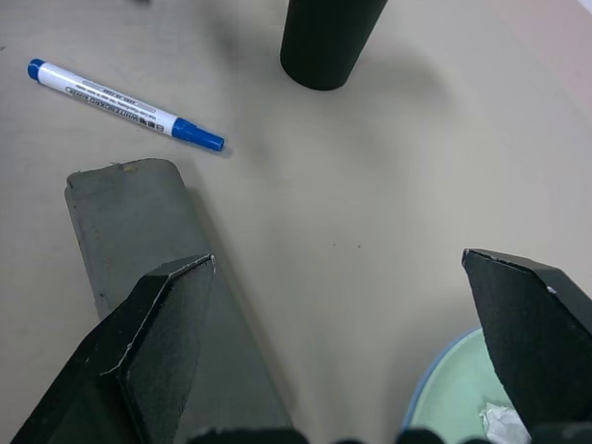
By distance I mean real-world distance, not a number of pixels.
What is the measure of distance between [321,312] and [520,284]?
0.435ft

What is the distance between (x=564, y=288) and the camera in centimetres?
7.1

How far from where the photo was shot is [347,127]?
27.7cm

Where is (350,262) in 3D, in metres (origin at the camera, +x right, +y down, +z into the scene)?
(0.032, 0.024, 0.222)

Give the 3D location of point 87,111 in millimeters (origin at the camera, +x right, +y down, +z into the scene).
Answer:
(-127, -68, 229)

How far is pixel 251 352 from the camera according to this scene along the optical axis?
0.164 m

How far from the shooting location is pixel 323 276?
0.213 metres

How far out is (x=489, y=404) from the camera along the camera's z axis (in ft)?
0.620

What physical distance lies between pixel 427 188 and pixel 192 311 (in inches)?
8.54

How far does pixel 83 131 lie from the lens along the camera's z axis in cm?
22.2

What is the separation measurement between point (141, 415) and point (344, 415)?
0.457ft

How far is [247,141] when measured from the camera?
0.248m

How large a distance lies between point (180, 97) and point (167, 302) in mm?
209

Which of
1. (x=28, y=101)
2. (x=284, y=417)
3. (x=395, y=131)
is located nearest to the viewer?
(x=284, y=417)

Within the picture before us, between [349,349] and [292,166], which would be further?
[292,166]

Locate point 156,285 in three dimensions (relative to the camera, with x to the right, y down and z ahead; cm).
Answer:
(-2.8, 1.3, 7.7)

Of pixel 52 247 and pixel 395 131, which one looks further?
pixel 395 131

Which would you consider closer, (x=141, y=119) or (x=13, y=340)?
(x=13, y=340)

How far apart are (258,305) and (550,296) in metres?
0.146

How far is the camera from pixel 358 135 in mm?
276

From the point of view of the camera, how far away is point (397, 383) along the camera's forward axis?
0.628 feet

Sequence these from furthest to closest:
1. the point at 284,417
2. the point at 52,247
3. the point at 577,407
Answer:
the point at 52,247 → the point at 284,417 → the point at 577,407

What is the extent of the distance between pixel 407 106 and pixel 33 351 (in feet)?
0.952
